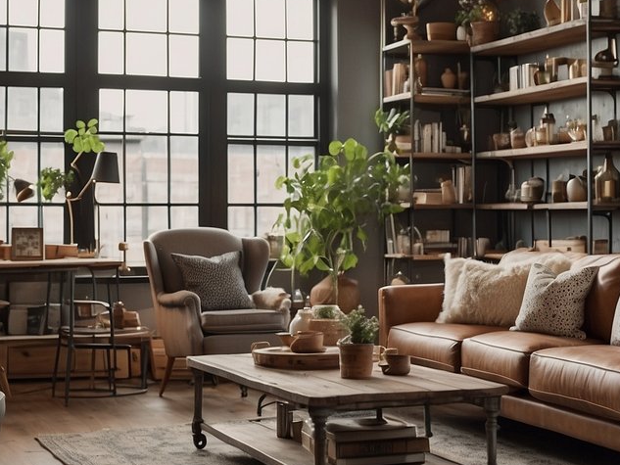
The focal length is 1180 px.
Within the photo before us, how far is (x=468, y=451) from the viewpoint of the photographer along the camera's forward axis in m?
5.52

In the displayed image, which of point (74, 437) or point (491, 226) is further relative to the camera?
point (491, 226)

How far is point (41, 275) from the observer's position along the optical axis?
8.11 metres

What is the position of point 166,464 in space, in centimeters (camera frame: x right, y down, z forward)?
(-63, 102, 522)

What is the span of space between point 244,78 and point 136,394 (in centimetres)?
285

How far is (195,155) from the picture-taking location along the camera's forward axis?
900 cm

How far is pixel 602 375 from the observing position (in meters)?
4.88

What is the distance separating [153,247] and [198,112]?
1650 mm

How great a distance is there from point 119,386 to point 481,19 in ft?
12.1

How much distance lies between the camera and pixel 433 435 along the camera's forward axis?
19.6 ft

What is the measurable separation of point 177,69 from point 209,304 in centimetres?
219

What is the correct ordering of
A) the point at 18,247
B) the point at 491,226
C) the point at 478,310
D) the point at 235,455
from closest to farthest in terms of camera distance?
1. the point at 235,455
2. the point at 478,310
3. the point at 18,247
4. the point at 491,226

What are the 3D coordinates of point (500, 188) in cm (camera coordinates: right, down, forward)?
(144, -33, 895)

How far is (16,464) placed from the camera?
5.30 meters

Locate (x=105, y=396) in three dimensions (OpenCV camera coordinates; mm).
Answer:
(-1262, 1014, 7301)

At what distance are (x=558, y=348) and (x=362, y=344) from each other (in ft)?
4.02

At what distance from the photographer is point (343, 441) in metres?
4.48

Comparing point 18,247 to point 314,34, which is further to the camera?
point 314,34

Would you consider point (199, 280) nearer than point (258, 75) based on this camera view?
Yes

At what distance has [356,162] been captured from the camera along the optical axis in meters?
8.67

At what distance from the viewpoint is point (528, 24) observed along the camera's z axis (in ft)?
27.3

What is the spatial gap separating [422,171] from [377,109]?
609mm

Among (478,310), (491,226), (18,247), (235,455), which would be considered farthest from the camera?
(491,226)
